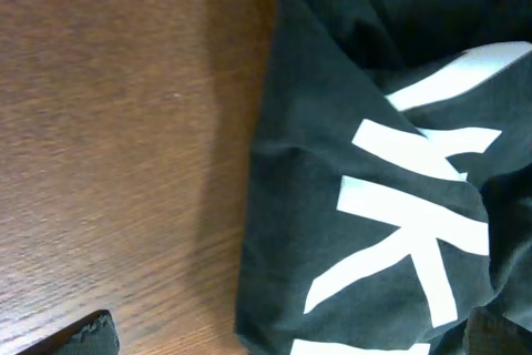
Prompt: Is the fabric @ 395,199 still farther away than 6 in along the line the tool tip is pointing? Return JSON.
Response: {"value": false}

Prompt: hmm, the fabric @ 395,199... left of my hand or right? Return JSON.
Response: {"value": "right"}

